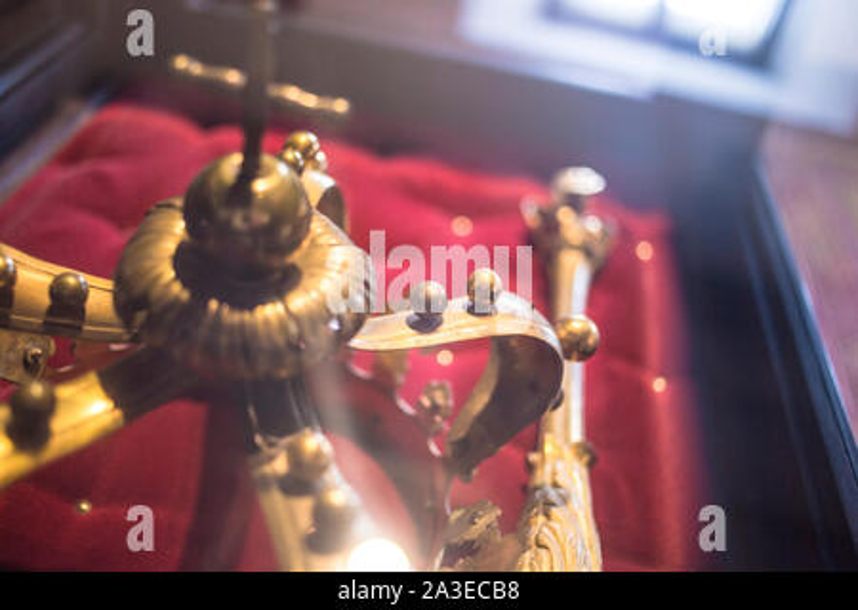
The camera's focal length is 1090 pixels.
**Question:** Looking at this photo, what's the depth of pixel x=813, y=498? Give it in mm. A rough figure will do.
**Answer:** Its depth is about 376mm.

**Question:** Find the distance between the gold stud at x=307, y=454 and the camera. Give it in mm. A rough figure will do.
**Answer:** Somewhere near 276mm.

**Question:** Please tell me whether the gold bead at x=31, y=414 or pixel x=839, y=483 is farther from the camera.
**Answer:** Pixel x=839, y=483, by depth.

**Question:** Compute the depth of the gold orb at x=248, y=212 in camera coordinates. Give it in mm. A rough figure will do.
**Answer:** It's 270mm away.

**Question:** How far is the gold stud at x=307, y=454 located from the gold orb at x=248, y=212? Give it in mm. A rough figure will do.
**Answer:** About 62mm.

